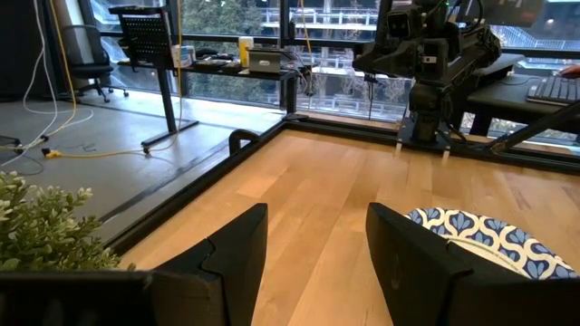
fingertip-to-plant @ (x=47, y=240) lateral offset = 0.17 m left
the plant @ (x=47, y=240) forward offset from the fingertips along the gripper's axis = 0.06 m
